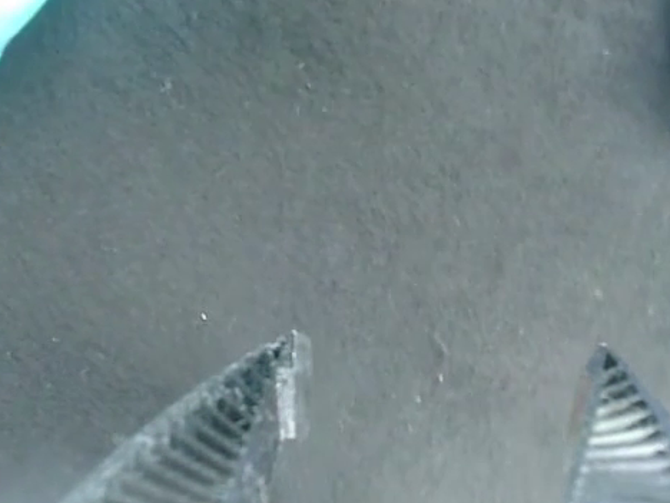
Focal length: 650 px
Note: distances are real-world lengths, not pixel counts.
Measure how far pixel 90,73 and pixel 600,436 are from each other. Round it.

Estimated: 17cm.

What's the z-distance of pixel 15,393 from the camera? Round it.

It's about 22cm away.

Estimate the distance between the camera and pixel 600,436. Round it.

Roughly 10cm from the viewpoint.

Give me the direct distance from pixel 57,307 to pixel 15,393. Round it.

Looks like 3cm.

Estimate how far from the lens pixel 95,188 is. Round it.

Approximately 21cm.

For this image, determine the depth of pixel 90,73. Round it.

Its depth is about 20cm.

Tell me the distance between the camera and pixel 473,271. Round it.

The depth is 22cm.

